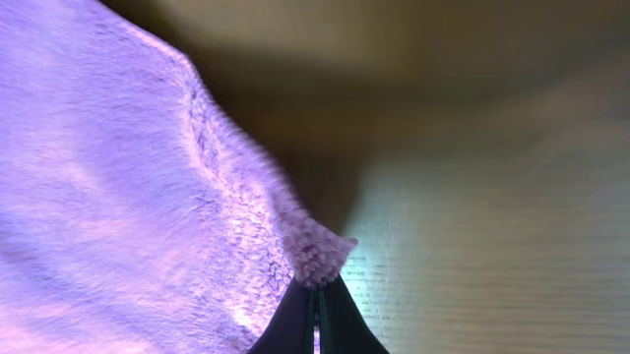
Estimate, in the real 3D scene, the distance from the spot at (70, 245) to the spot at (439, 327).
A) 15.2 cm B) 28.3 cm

A

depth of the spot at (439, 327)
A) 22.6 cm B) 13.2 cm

B

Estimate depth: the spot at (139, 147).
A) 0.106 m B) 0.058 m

A

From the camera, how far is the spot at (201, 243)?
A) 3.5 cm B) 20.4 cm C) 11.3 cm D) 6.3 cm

C

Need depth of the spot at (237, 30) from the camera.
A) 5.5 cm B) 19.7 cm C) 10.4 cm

C

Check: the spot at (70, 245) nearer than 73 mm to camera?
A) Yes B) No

B

